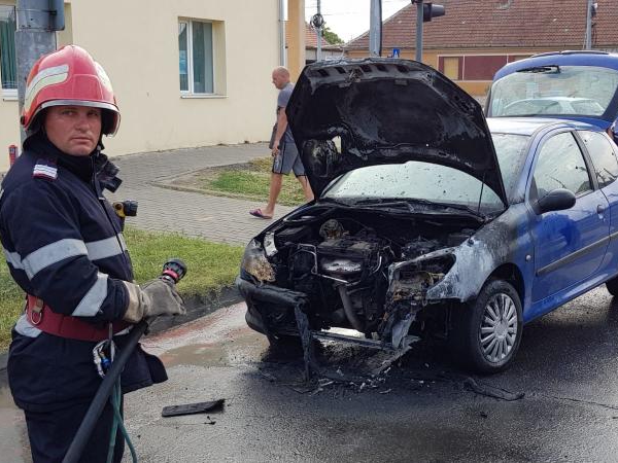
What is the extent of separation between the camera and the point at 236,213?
1121cm

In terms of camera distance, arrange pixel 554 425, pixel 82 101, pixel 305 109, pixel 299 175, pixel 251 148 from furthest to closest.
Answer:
pixel 251 148 → pixel 299 175 → pixel 305 109 → pixel 554 425 → pixel 82 101

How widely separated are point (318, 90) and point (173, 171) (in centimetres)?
940

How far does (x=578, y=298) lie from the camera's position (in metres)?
7.42

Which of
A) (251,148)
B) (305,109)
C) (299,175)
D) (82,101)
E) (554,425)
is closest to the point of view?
(82,101)

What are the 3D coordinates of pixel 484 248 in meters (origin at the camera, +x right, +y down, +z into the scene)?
(1.10, 0.11, 5.27)

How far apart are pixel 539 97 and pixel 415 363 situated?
6.17 metres

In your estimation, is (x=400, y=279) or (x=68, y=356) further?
(x=400, y=279)

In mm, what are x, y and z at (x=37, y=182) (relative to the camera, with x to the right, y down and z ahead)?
(-845, -153, 2686)

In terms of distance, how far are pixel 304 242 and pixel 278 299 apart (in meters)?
0.60

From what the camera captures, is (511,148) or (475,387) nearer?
(475,387)

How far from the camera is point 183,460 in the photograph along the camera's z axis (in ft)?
14.3

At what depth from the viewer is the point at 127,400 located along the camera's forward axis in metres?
5.21

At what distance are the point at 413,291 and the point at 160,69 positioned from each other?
13009mm

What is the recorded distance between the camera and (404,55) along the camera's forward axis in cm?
5408

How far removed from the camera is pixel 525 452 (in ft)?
14.2

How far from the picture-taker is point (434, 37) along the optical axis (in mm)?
51168

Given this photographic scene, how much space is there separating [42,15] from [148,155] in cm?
1051

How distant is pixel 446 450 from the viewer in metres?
4.37

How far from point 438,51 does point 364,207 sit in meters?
46.6

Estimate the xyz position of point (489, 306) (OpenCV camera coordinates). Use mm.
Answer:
(1147, 474, 5352)

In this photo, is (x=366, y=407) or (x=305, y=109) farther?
(x=305, y=109)

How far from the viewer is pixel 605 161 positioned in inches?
275
